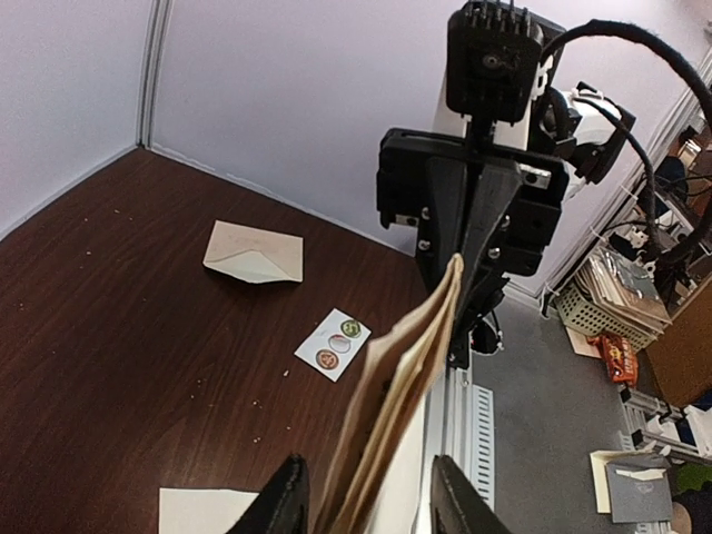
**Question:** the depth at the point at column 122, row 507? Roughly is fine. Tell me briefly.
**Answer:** 27cm, roughly.

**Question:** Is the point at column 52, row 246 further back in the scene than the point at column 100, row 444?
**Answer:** Yes.

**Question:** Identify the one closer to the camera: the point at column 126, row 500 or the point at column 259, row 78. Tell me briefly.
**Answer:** Pretty sure it's the point at column 126, row 500.

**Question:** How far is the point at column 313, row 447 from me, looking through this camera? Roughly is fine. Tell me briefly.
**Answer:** Roughly 40cm.

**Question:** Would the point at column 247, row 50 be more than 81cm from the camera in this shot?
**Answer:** No.

